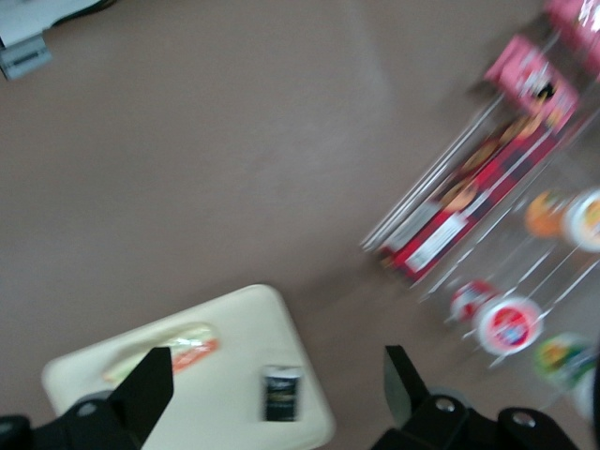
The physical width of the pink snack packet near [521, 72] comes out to 5.7 centimetres.
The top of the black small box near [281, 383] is 2.7 centimetres above the table.
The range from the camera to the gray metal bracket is 51.3 centimetres.
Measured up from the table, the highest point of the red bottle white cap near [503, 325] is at 16.9 centimetres.
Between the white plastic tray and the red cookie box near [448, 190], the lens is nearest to the red cookie box.
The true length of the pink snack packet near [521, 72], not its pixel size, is 11.2 centimetres.
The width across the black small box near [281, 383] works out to 4.7 centimetres.
